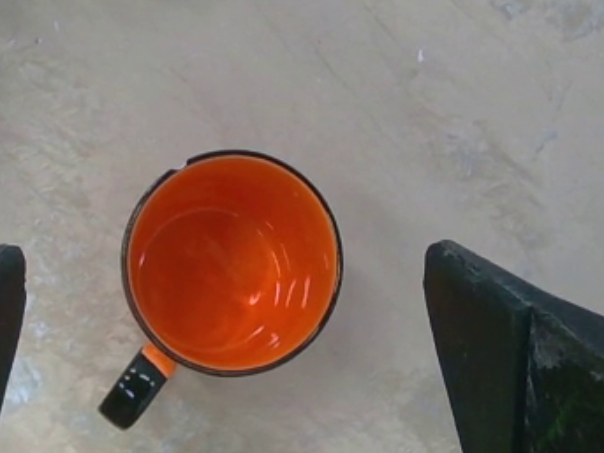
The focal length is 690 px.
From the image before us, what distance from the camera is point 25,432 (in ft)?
1.04

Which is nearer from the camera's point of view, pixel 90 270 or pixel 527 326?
pixel 527 326

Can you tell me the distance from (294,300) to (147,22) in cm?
17.2

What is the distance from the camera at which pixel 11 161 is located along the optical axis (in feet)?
1.10

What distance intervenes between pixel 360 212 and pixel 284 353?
13.0 centimetres

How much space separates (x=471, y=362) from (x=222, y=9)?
0.30m

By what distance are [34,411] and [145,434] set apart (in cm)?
5.4

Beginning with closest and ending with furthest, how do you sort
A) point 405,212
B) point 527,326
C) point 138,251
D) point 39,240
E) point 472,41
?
point 527,326 < point 138,251 < point 39,240 < point 405,212 < point 472,41

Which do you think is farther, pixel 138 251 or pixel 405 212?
pixel 405 212

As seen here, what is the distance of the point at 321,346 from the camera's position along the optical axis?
363 mm

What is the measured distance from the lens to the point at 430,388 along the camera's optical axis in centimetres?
37.5

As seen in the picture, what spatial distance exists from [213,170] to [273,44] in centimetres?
12.8

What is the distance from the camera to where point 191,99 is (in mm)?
367

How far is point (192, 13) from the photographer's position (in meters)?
0.38

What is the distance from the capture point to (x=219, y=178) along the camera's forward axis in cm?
30.0

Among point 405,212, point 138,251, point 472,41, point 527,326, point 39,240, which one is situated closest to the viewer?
point 527,326

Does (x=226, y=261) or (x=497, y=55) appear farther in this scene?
(x=497, y=55)

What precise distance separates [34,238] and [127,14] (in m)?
0.13

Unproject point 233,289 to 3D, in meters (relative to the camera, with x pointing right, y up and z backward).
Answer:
(-0.035, -0.032, -0.349)

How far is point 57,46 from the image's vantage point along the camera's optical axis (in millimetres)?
352

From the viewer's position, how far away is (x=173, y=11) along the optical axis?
373 mm

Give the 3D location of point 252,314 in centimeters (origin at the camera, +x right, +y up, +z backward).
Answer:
(-2.5, -4.4, -34.8)

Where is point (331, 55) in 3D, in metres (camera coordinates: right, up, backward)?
(0.017, 0.098, -0.393)
